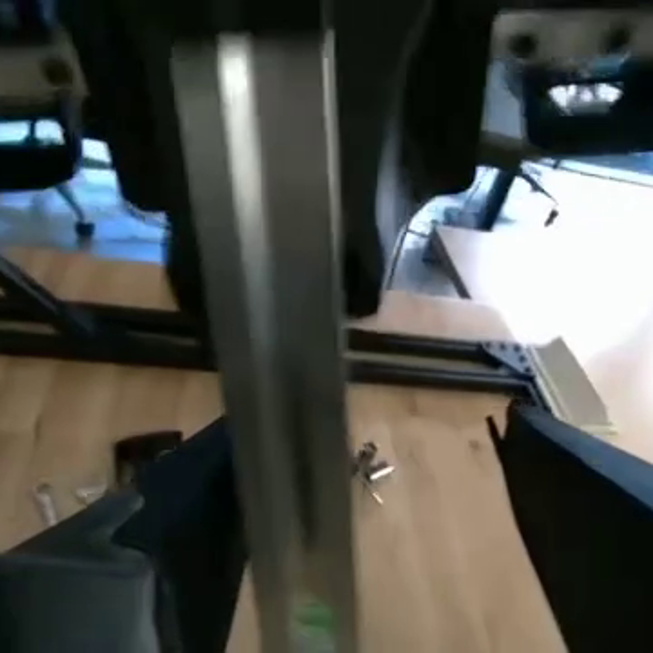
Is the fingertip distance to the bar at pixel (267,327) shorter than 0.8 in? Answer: No
